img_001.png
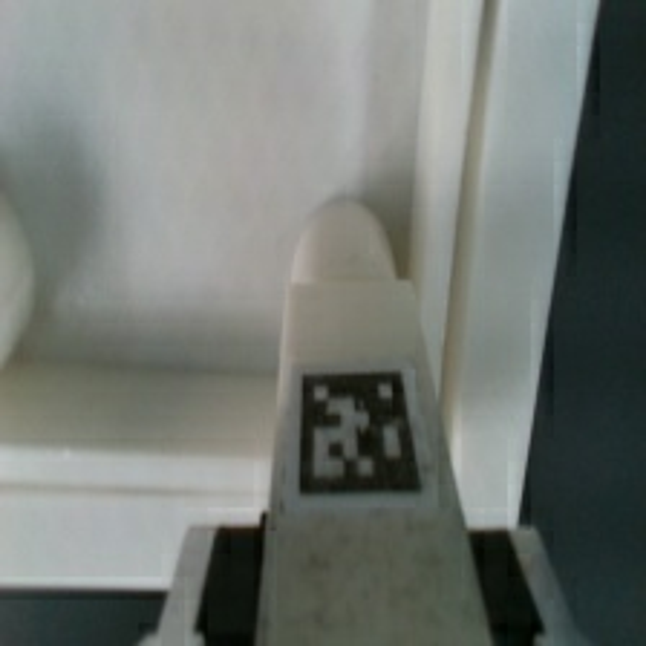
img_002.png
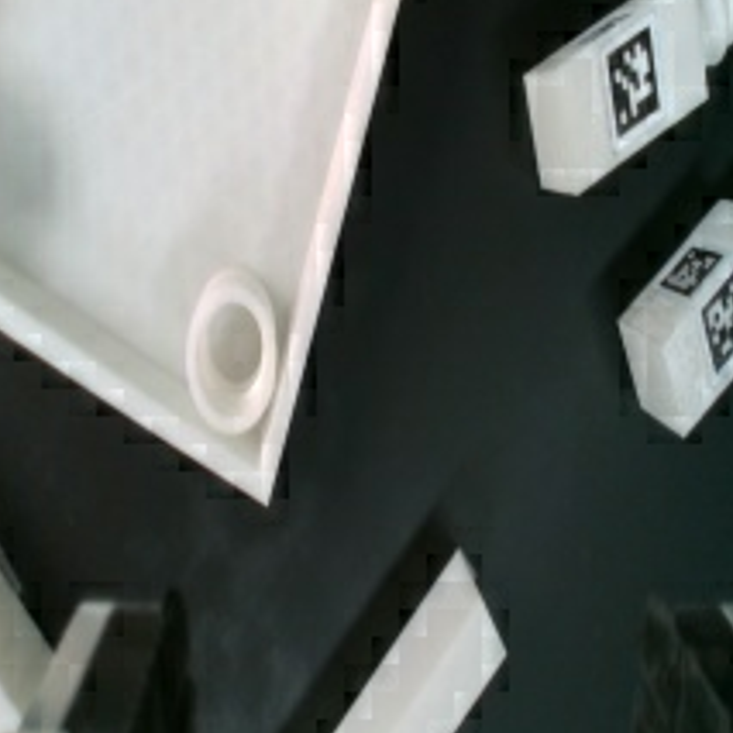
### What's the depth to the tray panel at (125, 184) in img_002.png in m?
approximately 0.214 metres

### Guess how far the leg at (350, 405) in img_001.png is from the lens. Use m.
approximately 0.078 metres

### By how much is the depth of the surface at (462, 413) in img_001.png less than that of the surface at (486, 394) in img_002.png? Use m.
0.132 metres

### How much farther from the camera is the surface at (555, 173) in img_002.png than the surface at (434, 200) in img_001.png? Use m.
0.124 metres

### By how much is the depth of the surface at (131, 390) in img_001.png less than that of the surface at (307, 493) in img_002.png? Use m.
0.100 metres

